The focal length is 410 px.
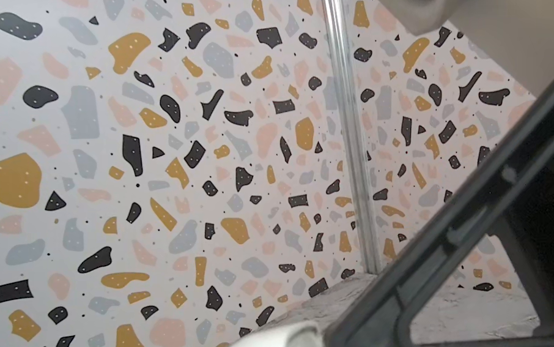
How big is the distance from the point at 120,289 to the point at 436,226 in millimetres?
694

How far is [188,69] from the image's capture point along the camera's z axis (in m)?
0.78

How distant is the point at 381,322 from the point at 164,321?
718 mm

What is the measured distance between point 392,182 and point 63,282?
64.8 centimetres

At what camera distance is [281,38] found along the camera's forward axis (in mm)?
897

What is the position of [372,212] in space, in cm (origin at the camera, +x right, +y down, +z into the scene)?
(24.1, 9.2, 100.0)

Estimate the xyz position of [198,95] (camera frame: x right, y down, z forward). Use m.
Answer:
(-0.122, -0.117, 0.787)

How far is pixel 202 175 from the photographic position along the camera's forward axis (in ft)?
2.58

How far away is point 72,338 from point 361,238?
2.040 ft

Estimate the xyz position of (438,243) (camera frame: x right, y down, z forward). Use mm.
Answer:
(32, 13, 76)

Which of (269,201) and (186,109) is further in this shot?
(269,201)

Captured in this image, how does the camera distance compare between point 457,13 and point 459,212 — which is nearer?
point 459,212

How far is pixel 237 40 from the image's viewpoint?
2.750 feet

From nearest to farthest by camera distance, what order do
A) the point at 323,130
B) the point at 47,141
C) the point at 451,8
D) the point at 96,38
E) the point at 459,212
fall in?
the point at 459,212
the point at 451,8
the point at 47,141
the point at 96,38
the point at 323,130

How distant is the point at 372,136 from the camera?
968 millimetres

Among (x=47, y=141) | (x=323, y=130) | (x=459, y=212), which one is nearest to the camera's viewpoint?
(x=459, y=212)

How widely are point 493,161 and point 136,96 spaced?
0.70 m

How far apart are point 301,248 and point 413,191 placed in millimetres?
278

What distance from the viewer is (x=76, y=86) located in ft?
2.23

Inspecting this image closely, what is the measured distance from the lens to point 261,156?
0.86 metres

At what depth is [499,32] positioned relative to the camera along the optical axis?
11.9cm

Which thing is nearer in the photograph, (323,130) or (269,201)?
(269,201)

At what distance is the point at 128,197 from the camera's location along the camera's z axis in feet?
2.33
